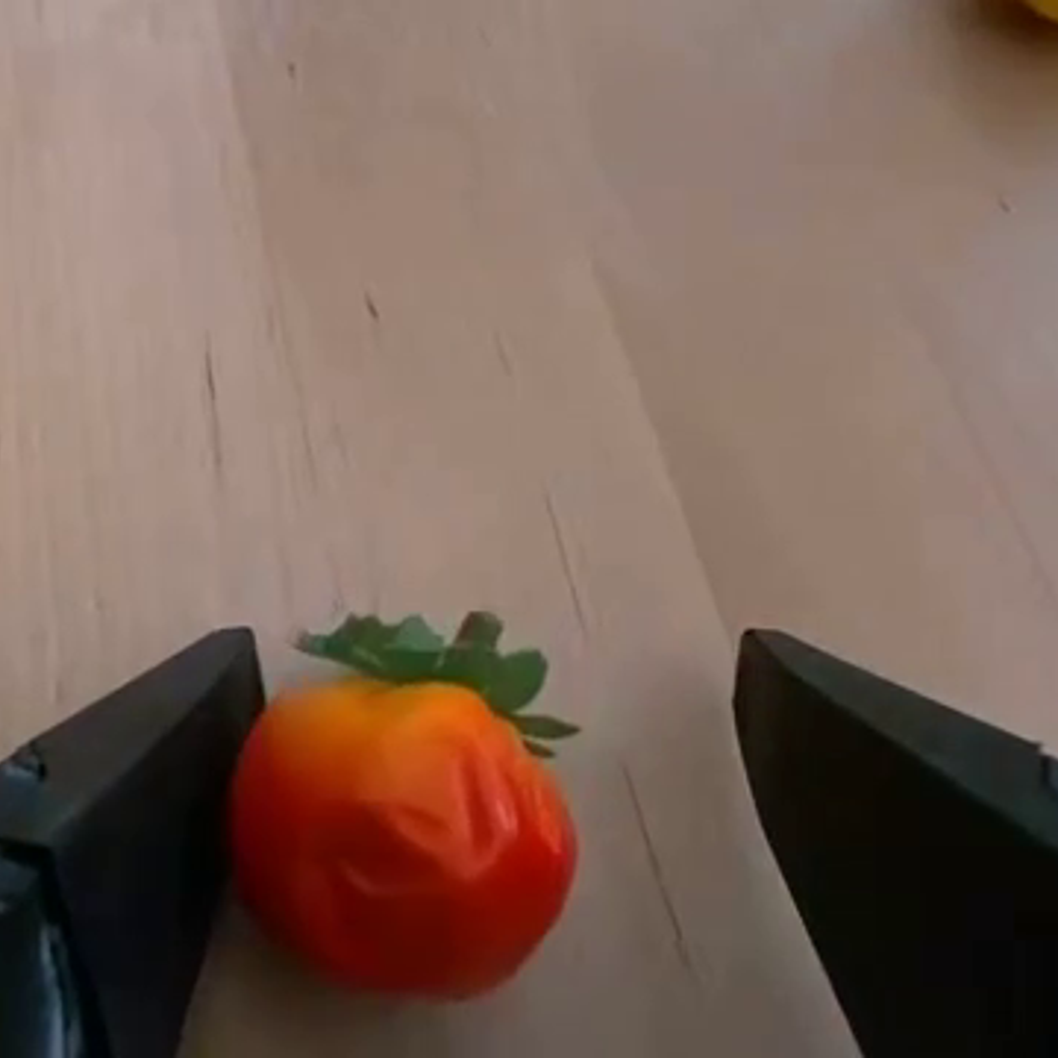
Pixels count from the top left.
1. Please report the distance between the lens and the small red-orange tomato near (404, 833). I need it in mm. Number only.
81
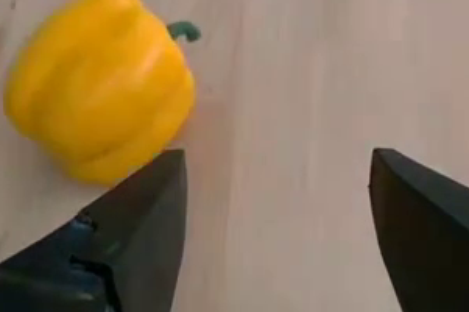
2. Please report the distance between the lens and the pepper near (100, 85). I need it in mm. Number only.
203
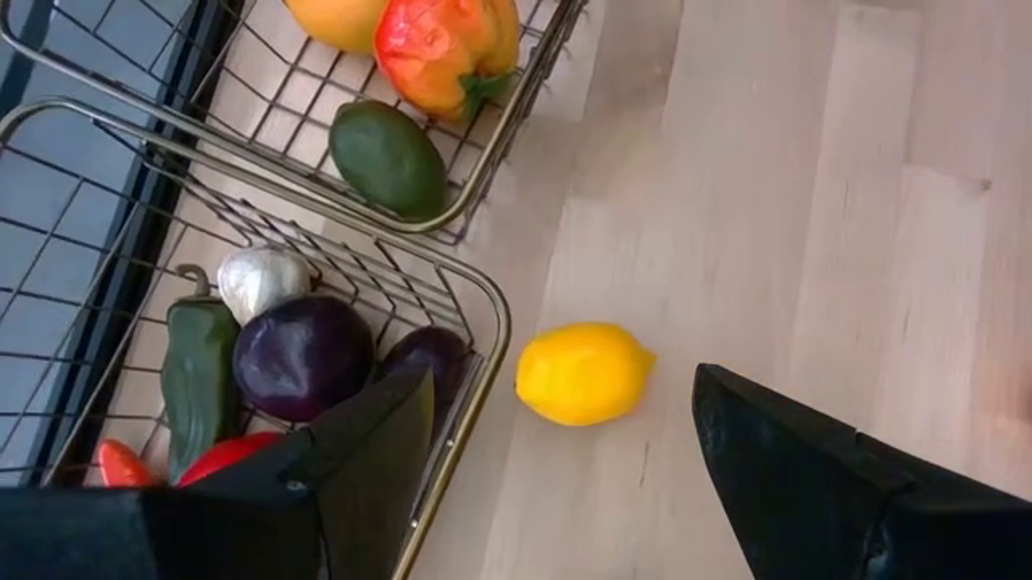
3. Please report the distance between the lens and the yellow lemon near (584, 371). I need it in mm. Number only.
249
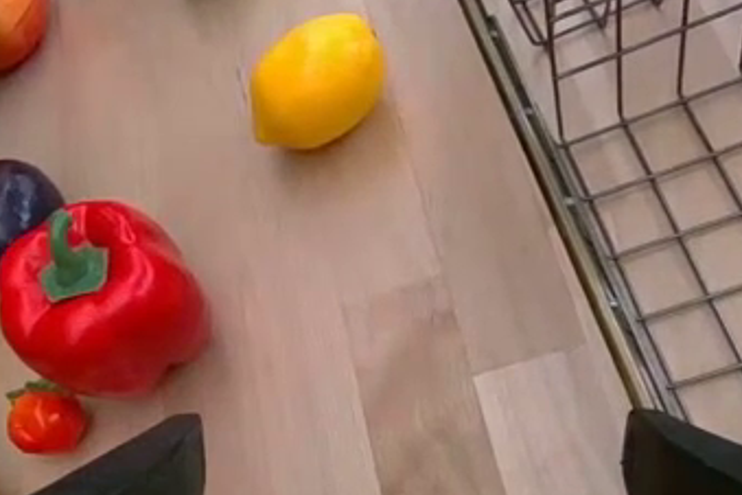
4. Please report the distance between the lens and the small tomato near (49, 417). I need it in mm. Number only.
321
